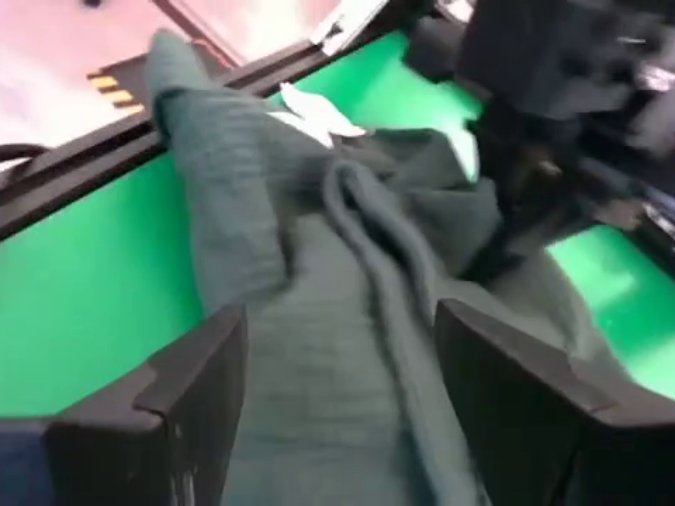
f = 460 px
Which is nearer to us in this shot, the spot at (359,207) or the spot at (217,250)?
spot at (217,250)
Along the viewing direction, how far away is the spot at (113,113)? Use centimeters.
119.2
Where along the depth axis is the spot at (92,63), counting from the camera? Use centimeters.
124.9
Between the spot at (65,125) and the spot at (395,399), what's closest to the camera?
spot at (395,399)
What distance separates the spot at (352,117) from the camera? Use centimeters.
29.6
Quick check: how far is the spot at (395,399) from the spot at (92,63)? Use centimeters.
143.4
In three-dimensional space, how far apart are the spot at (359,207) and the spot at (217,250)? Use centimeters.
6.9
